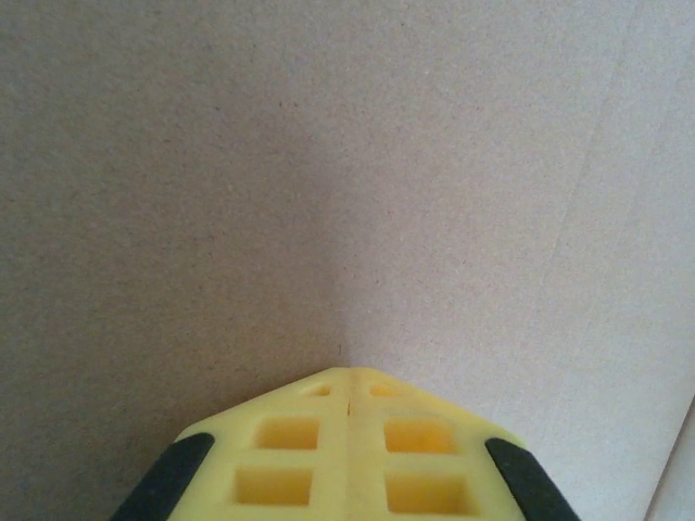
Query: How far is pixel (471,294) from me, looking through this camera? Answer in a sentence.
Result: In this image, the depth of pixel (471,294) is roughly 11.7 centimetres.
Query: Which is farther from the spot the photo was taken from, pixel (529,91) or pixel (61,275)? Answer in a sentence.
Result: Of pixel (529,91) and pixel (61,275), the one sitting further away is pixel (529,91).
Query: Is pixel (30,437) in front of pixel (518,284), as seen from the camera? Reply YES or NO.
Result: YES
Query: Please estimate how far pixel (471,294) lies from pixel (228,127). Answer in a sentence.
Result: The vector from pixel (471,294) to pixel (228,127) has a length of 7.9 centimetres.
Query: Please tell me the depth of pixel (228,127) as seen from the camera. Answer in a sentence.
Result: The depth at pixel (228,127) is 6.6 centimetres.
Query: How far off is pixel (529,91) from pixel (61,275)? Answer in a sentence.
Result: distance from pixel (61,275) to pixel (529,91) is roughly 10.9 centimetres
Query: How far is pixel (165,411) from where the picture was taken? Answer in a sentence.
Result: The photo places pixel (165,411) at a depth of 7.3 centimetres.
